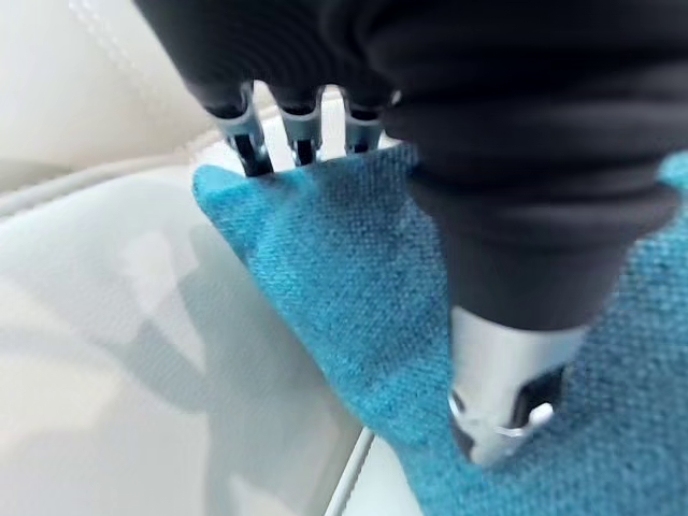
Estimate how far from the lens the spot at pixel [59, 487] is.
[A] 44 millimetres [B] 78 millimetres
B
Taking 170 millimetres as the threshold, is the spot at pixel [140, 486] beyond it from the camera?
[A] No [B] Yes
A
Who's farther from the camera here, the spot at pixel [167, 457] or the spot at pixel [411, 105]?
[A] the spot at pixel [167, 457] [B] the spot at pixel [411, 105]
A
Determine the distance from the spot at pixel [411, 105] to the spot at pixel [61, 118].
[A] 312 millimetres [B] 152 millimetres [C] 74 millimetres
B
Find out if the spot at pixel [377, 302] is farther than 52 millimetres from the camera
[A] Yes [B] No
A
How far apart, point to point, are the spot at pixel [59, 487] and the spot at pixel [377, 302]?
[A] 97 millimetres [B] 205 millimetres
A
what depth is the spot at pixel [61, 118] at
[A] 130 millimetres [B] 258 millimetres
A
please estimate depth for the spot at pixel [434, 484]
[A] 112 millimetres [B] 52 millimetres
A
